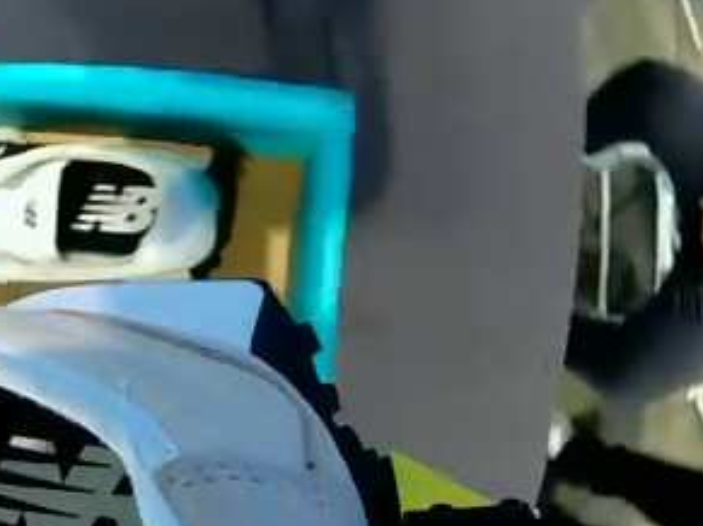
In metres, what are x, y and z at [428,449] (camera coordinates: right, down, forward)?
(0.064, 0.154, 0.398)

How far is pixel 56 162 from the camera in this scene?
24.1 centimetres

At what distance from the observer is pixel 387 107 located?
0.375 meters

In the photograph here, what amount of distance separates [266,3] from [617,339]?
748mm

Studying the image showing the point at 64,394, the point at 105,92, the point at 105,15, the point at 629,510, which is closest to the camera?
the point at 64,394

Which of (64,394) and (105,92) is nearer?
(64,394)

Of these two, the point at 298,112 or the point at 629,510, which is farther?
the point at 629,510

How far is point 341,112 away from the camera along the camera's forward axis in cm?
22.6

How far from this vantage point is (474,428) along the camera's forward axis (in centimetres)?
40.5

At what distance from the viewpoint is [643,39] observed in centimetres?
132.8

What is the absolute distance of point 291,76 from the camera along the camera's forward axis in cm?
36.0

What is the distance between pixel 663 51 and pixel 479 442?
1.560 meters

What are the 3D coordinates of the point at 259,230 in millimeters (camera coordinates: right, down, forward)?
(-64, -23, 354)

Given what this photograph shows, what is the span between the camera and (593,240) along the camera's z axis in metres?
1.295

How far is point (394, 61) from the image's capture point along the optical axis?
0.375 meters

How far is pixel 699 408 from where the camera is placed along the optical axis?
142.5 centimetres

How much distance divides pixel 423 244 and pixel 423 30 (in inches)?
6.84

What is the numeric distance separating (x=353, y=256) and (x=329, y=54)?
0.155 m

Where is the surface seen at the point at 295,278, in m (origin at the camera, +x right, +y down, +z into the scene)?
(-0.036, 0.010, 0.330)

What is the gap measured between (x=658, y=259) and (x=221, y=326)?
5.174 feet

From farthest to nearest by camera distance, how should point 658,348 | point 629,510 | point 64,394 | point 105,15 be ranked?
point 629,510
point 658,348
point 105,15
point 64,394

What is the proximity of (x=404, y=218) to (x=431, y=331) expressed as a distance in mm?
90

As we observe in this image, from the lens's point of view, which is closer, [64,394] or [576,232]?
[64,394]
